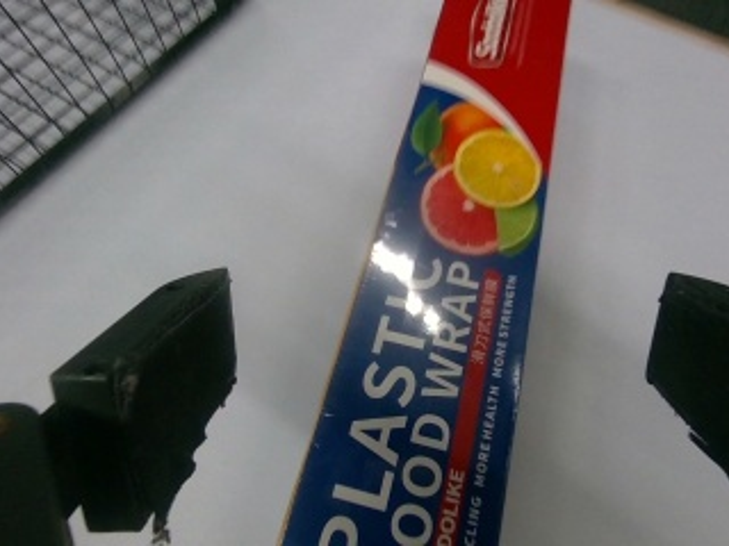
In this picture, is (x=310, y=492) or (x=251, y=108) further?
(x=251, y=108)

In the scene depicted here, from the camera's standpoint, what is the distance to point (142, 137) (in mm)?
239

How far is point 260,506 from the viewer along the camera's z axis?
0.171m

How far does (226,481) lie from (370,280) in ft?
0.297

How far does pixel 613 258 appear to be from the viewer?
0.205 meters

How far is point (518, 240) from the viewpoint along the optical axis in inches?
5.94

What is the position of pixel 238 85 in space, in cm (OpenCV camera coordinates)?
(-6.3, -9.4, 25.1)

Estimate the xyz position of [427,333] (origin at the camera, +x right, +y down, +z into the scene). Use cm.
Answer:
(1.8, 1.7, 13.9)

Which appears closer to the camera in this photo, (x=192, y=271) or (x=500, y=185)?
(x=500, y=185)

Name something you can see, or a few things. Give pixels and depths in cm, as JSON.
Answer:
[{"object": "box", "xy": [445, 331], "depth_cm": 14.0}]

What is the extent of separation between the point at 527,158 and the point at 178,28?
205mm

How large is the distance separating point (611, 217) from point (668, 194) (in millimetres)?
31

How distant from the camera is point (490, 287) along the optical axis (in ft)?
0.474

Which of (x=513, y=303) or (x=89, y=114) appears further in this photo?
(x=89, y=114)

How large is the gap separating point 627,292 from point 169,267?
0.190 m

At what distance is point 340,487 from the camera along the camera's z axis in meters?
0.124

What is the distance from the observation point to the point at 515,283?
0.145 m

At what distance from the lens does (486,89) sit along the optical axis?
17.6cm
